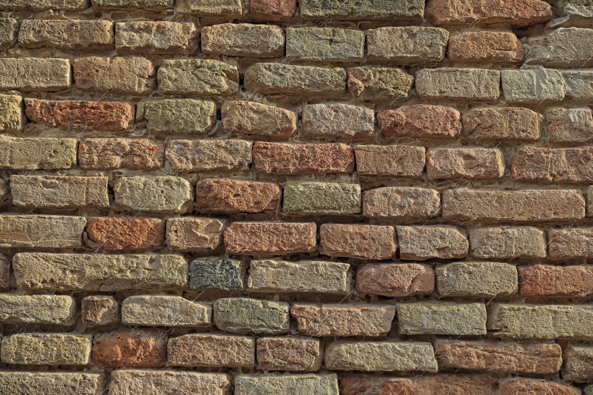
max dimension of the brick at column 98, row 271 - 27 cm
the red brick at column 82, row 113 span - 17 cm
the brick at column 98, row 271 camera range - 95 cm
the red brick at column 82, row 113 distance to camera - 97 cm
